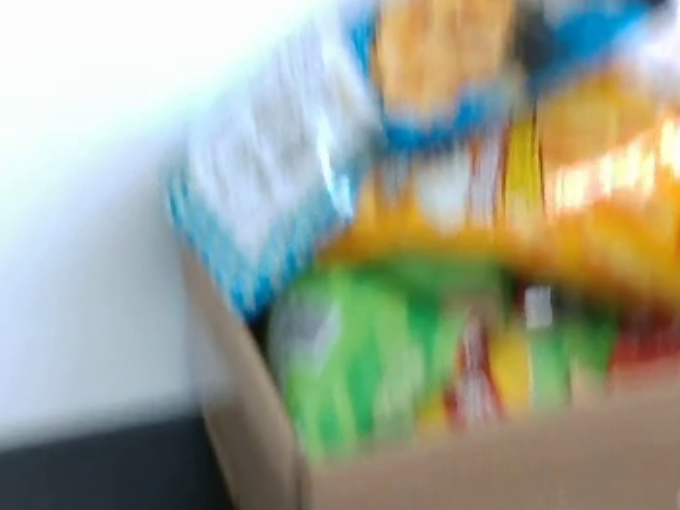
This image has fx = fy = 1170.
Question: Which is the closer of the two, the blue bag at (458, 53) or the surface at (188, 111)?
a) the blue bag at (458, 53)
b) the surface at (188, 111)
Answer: a

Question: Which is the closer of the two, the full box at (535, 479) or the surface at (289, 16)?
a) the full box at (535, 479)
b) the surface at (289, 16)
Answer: a

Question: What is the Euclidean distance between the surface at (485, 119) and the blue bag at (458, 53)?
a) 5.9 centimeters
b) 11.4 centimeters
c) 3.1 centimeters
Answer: c

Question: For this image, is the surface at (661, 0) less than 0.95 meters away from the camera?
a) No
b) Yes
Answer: b

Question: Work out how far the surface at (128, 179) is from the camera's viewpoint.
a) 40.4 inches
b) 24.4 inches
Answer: b

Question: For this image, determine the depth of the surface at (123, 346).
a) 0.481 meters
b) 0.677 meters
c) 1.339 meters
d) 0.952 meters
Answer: b

